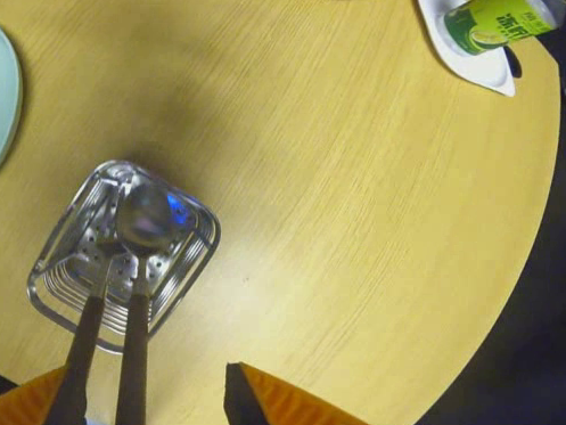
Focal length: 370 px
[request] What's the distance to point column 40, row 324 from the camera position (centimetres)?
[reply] Close to 23.7 centimeters.
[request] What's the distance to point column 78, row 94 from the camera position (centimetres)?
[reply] Close to 24.4 centimeters.
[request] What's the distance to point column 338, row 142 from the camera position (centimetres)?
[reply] Close to 30.1 centimeters.
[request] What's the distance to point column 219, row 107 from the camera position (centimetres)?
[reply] Close to 27.5 centimeters.
